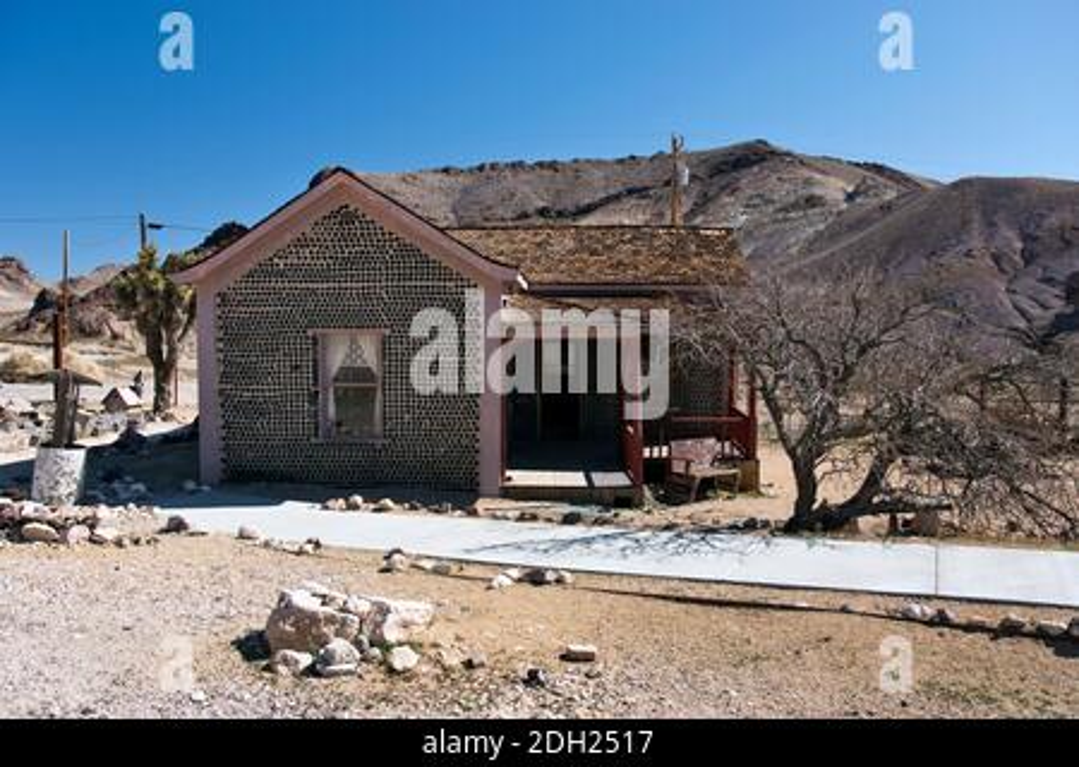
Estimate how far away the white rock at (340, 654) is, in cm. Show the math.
Endpoints: (316, 657), (360, 657)
Physical size ≈ 29.1 cm
Size in pixels = 360 - 316 = 44 px
Focal length ≈ 1020 px
Depth = focal length * physical size / size in pixels = 1020 * 29.1 / 44 = 674.6 cm
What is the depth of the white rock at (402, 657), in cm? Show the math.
Endpoints: (385, 659), (420, 659)
Physical size ≈ 22.5 cm
Size in pixels = 420 - 385 = 35 px
Depth = focal length * physical size / size in pixels = 1020 * 22.5 / 35 = 655.7 cm
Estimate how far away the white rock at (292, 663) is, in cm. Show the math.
Endpoints: (271, 657), (313, 663)
Physical size ≈ 28.1 cm
Size in pixels = sqrt((313 - 271)^2 + (663 - 657)^2) = 42 px
Depth = focal length * physical size / size in pixels = 1020 * 28.1 / 42 = 682.4 cm
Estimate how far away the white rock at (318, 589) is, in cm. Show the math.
Endpoints: (302, 583), (330, 593)
Physical size ≈ 22.0 cm
Size in pixels = sqrt((330 - 302)^2 + (593 - 583)^2) = 30 px
Depth = focal length * physical size / size in pixels = 1020 * 22.0 / 30 = 748.0 cm
